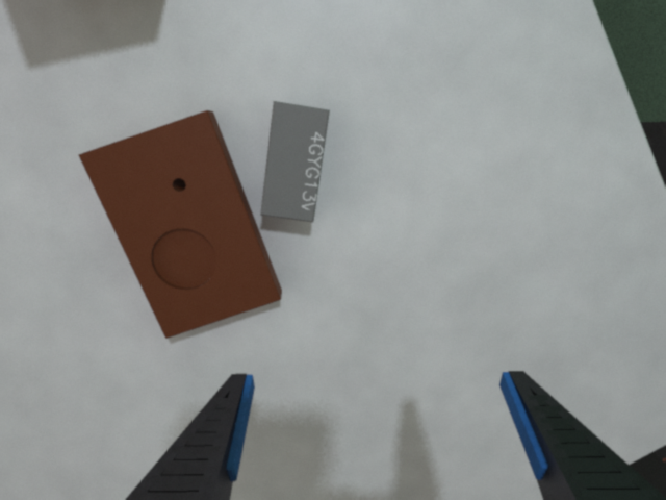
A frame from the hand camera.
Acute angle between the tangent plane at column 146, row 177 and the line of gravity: 90°
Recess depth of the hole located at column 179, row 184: 1.1 centimetres
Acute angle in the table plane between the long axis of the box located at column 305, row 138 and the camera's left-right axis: 81°
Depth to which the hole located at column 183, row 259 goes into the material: 0.3 centimetres
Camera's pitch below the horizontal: 75°
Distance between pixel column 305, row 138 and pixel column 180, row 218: 6.8 centimetres
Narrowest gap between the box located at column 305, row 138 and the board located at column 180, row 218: 0.6 centimetres
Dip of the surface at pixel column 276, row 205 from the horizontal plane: 0°
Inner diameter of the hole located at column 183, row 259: 3.0 centimetres
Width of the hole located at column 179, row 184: 0.6 centimetres
